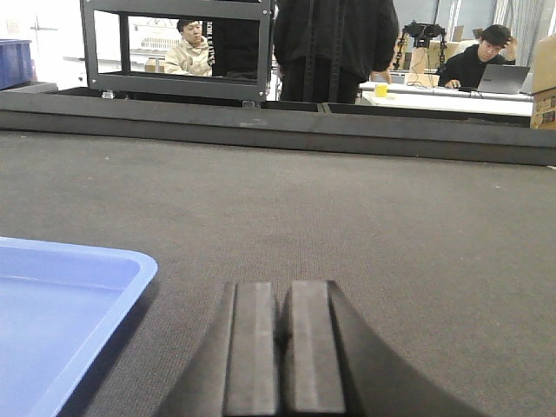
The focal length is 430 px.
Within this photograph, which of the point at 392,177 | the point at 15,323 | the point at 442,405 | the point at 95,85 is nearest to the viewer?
the point at 442,405

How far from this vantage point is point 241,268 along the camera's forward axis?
0.458 meters

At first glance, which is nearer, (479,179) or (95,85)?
(479,179)

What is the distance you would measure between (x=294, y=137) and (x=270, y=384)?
0.873 meters

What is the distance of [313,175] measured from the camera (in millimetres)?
787

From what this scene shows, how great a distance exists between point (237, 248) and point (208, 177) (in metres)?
0.260

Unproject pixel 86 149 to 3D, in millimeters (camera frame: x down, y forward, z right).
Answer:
(-86, 844, -371)

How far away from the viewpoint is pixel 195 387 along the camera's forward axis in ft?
0.247

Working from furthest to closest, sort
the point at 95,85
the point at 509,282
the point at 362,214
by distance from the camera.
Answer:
the point at 95,85, the point at 362,214, the point at 509,282

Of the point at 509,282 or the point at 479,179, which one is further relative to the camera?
the point at 479,179

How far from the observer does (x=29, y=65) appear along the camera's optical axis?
1.701 meters

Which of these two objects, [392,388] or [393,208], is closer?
[392,388]

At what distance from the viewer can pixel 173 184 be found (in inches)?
27.14

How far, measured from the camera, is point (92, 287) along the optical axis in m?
0.403

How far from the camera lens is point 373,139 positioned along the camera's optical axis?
3.056 feet

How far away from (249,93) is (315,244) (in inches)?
45.22

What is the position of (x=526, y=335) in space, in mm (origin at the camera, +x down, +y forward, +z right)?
(123, 377, 217)

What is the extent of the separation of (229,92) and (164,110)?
2.227ft

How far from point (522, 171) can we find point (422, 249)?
496mm

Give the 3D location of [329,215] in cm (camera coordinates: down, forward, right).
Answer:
(3.0, 61.3, 7.5)

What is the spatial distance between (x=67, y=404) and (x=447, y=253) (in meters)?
0.422

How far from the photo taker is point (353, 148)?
0.941 m

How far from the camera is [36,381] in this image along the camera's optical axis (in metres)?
0.297
